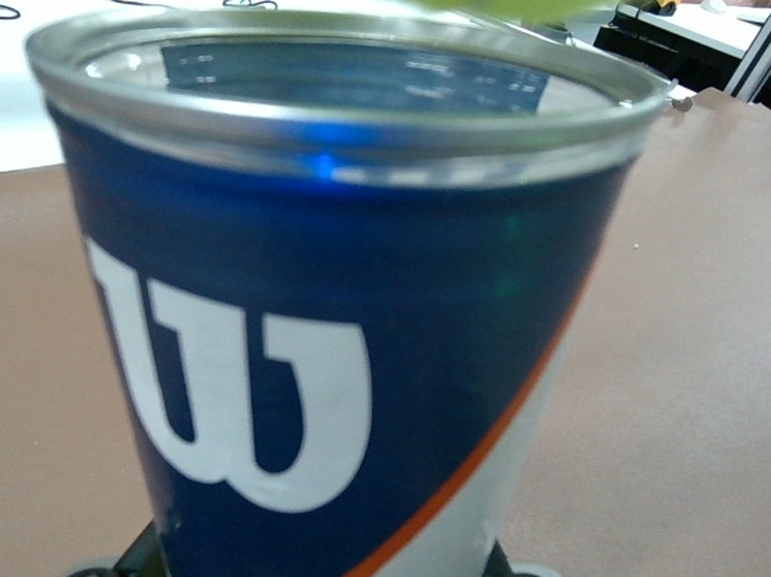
(1) How far should the hand move laterally to line up with the can at <328, 349>?
Solution: right: 0.7 centimeters
(2) Am I supposed to move up or down in my camera frame to point at the can at <328, 349>?
Solution: up
(3) Camera-to-can at <328, 349> range?
Solution: ~6.7 centimeters
